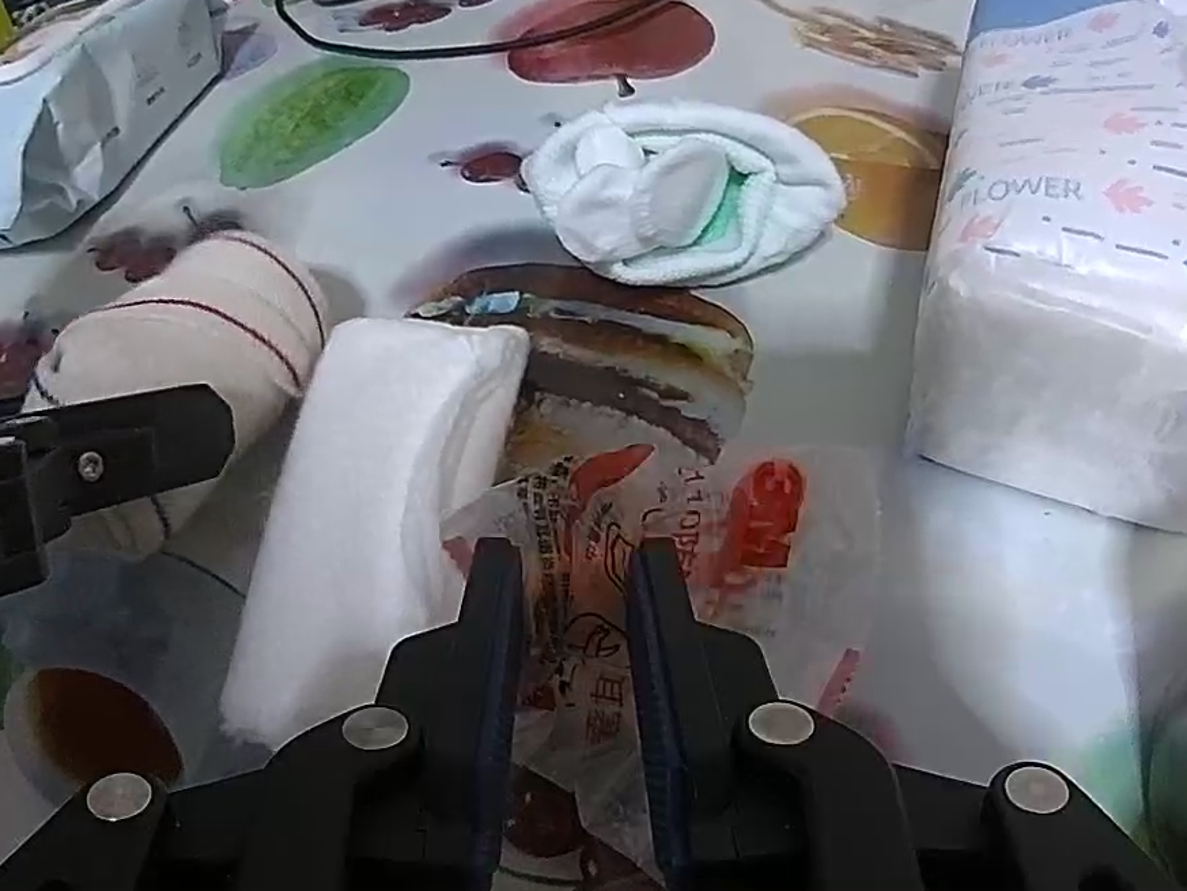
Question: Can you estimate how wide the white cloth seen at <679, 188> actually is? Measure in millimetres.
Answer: 42 mm.

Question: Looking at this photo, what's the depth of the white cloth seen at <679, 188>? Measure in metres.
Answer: 0.182 m.

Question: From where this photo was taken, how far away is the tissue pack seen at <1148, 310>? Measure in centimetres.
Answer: 11.1 cm.

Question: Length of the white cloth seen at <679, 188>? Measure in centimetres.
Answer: 7.4 cm.

